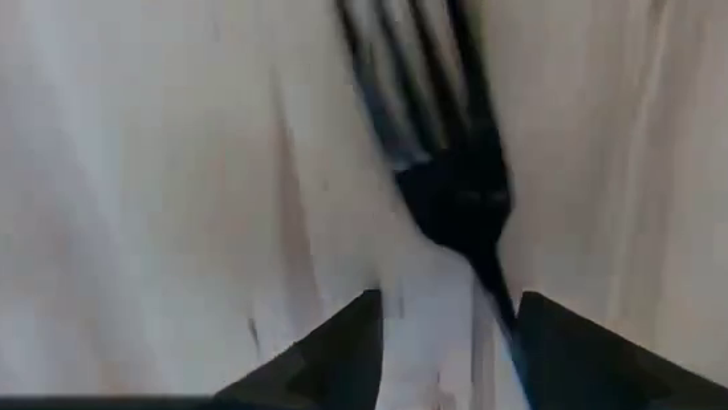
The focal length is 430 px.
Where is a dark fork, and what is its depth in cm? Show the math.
Location: (450, 171)
Endpoints: (395, 176), (500, 148)
Size in pixels = √((500 − 395)² + (176 − 148)²) = 109 px
Actual size ≈ 2.5 cm
Depth = focal length × actual size / size in pixels = 430 × 2.5 / 109 = 9.9 cm
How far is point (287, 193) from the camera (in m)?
0.10
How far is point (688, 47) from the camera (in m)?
0.09
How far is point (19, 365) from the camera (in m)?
0.10
